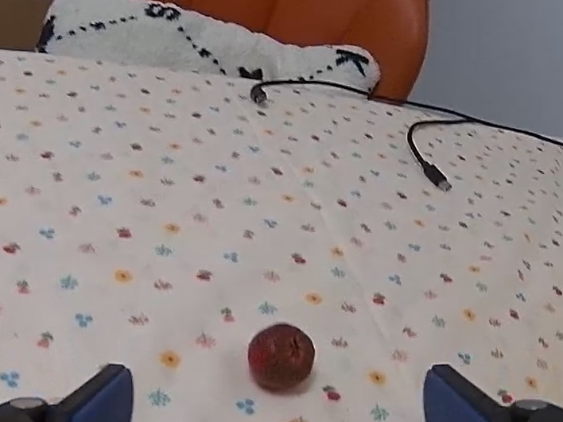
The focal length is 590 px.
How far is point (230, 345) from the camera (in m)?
0.239
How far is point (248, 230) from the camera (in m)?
0.308
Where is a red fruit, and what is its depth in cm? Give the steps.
Position in the image: (280, 354)
Edges: (251, 369), (313, 344)
Size in the image = sqrt((313 - 251)**2 + (369 - 344)**2) = 67 px
True size ~ 2.6 cm
Depth = focal length * true size / size in the image = 590 * 2.6 / 67 = 22.9 cm
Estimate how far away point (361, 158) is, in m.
0.425
